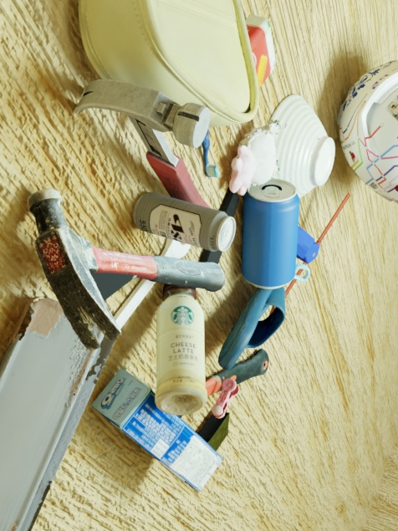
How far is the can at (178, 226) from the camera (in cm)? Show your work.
Edges: (133, 208), (234, 236)
True span ≈ 11.3 cm
Apparent span = √((234 - 133)² + (236 - 208)²) = 105 px
Focal length ≈ 770 px
Distance from the camera = focal length × true span / apparent span = 770 × 11.3 / 105 = 82.9 cm
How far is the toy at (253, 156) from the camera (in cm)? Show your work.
Edges: (272, 118), (230, 191)
True span ≈ 11.2 cm
Apparent span = √((272 - 230)² + (191 - 118)²) = 84 px
Distance from the camera = focal length × true span / apparent span = 770 × 11.2 / 84 = 102.7 cm
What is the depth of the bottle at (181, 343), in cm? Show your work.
Edges: (181, 287), (181, 416)
True span ≈ 14.8 cm
Apparent span = 416 - 287 = 129 px
Distance from the camera = focal length × true span / apparent span = 770 × 14.8 / 129 = 88.3 cm
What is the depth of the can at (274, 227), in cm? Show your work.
Edges: (272, 179), (267, 288)
True span ≈ 15.6 cm
Apparent span = √((272 - 267)² + (288 - 179)²) = 109 px
Distance from the camera = focal length × true span / apparent span = 770 × 15.6 / 109 = 110.2 cm
